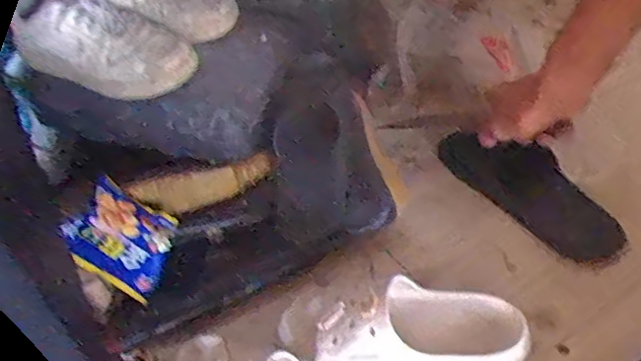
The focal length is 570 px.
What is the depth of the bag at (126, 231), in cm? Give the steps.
Opposite edges: (62, 223), (159, 283)
Physical size ≈ 13.0 cm
Size in the image = √((159 − 62)² + (283 − 223)²) = 114 px
Depth = focal length × physical size / size in the image = 570 × 13.0 / 114 = 65.0 cm
